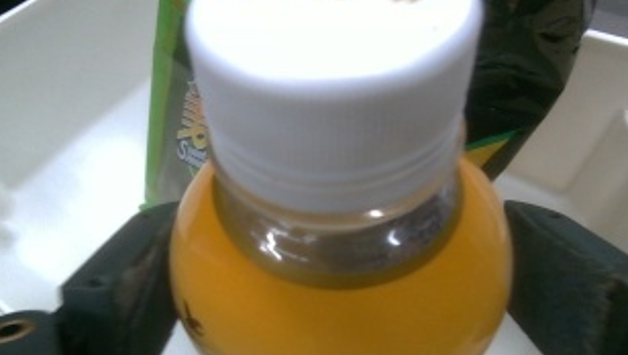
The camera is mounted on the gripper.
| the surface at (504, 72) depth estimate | 12.7 centimeters. |
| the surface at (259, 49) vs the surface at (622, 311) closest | The surface at (259, 49). |
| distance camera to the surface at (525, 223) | 8.4 centimeters. |
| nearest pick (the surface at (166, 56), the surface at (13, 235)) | The surface at (166, 56). |
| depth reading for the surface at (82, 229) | 23.1 centimeters. |
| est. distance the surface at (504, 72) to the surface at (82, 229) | 21.3 centimeters. |
